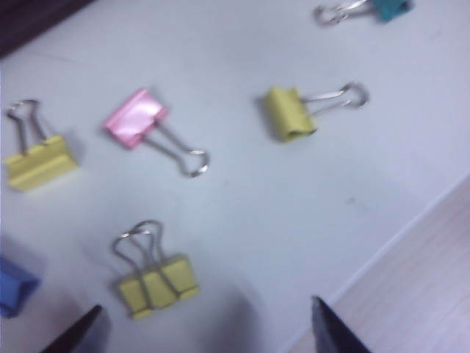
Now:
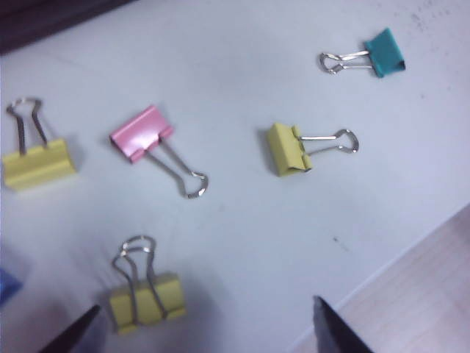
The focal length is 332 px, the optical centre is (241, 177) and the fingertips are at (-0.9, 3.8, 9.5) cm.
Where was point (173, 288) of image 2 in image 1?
[182, 269]
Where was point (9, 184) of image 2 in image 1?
[14, 185]
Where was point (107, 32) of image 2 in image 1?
[94, 23]
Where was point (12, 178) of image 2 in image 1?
[16, 179]
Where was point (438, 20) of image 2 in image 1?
out of view
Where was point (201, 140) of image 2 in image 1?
[198, 117]
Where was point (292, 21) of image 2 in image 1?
out of view
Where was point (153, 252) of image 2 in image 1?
[159, 235]
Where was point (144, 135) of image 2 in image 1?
[138, 120]
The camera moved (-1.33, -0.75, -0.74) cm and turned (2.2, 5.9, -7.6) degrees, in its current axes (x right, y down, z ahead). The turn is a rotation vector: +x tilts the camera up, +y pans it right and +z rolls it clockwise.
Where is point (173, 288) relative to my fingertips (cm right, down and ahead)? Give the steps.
Same point in image 1: (182, 269)
Lens distortion: small
Corrected for the turn = (182, 269) rotated by (-2.2, -5.9, 7.6) degrees = (132, 274)
Disparity in x = 132 - 173 = -41 px
Pixels from centre = 132 - 241 = -109 px
Depth = (focal length * move right - pixels from centre * move ahead) / disparity = (332 * (-1.33) - (-109) * (-0.74)) / (-41) = (-441.56 - 80.66) / (-41) = -522.22 / (-41) = 12.7 cm
Right of the camera = (x - centre x) * depth / focal length = (173 - 241) * 12.7 / 332 = -2.6 cm
Down from the camera = (y - centre y) * depth / focal length = (288 - 177) * 12.7 / 332 = 4.2 cm
From the fingertips = (right, down, depth) - fingertips = (-2.6, 4.2, 12.7) - (-0.9, 3.8, 9.5) = (-1.7, 0.4, 3.2) cm
If I closed now, would that point be between the fingertips? no
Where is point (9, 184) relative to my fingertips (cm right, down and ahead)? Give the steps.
Same point in image 1: (14, 185)
Lens distortion: small
Corrected for the turn = (14, 185) rotated by (-2.2, -5.9, 7.6) degrees = (-40, 164)
Disparity in x = -40 - 9 = -49 px
Pixels from centre = -40 - 241 = -281 px
Depth = (focal length * move right - pixels from centre * move ahead) / disparity = (332 * (-1.33) - (-281) * (-0.74)) / (-49) = (-441.56 - 207.94) / (-49) = -649.5 / (-49) = 13.3 cm
Right of the camera = (x - centre x) * depth / focal length = (9 - 241) * 13.3 / 332 = -9.3 cm
Down from the camera = (y - centre y) * depth / focal length = (184 - 177) * 13.3 / 332 = 0.3 cm
From the fingertips = (right, down, depth) - fingertips = (-9.3, 0.3, 13.3) - (-0.9, 3.8, 9.5) = (-8.4, -3.5, 3.8) cm
If I closed now, would that point be between the fingertips? no
